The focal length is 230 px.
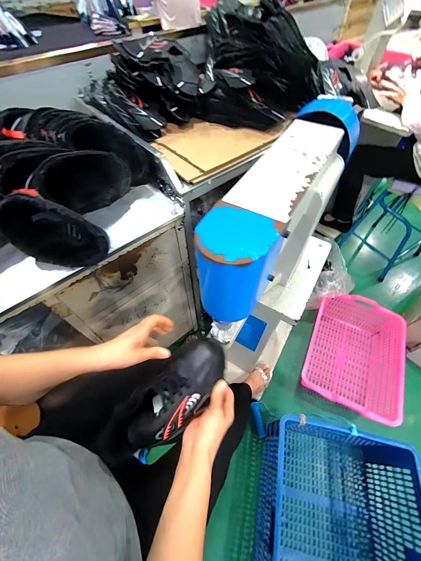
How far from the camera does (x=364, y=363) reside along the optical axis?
1085mm

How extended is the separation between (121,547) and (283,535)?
29.98 inches

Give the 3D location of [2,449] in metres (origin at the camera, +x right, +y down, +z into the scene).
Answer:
(-0.195, 0.158, 0.220)

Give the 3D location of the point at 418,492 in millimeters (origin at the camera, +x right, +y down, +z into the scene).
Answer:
(580, 591, 651)

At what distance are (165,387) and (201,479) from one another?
138 millimetres

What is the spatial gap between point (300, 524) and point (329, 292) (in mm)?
867

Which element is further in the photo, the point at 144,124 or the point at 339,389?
the point at 339,389

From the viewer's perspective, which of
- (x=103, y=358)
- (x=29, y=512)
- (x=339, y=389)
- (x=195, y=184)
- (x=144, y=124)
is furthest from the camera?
(x=339, y=389)

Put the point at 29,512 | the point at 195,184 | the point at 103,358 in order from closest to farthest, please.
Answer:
the point at 29,512 → the point at 103,358 → the point at 195,184

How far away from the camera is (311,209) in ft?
1.309

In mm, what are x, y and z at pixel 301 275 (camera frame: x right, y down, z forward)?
(239, -13, 615)

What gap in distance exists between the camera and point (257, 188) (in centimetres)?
32.9

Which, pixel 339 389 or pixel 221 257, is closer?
pixel 221 257

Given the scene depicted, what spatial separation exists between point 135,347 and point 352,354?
3.629ft

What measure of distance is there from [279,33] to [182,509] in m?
1.160

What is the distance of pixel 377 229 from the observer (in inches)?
59.64

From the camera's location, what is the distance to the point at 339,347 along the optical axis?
3.719ft

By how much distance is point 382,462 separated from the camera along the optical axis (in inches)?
31.75

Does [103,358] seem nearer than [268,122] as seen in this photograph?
Yes

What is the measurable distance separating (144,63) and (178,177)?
13.71 inches

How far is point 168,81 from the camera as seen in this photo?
66.7cm

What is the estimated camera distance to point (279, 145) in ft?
1.221

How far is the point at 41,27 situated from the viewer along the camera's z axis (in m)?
1.790
